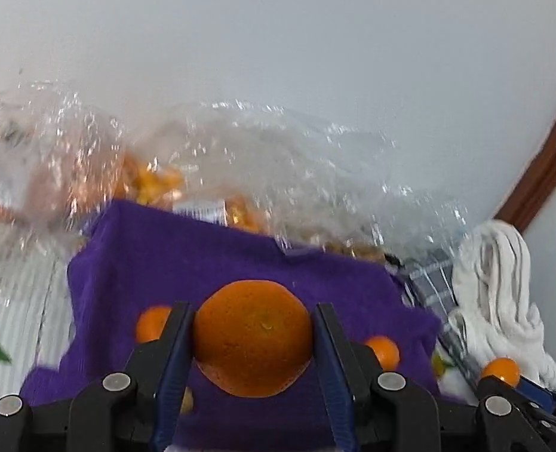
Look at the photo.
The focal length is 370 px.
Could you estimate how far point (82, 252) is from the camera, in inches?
Approximately 11.0 inches.
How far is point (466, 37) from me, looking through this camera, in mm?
Approximately 428 millimetres.
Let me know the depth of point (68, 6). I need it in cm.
Approximately 28.9 centimetres.
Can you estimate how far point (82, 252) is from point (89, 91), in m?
Approximately 0.197 metres.
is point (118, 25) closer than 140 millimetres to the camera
No.
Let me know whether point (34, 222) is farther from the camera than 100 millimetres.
Yes.
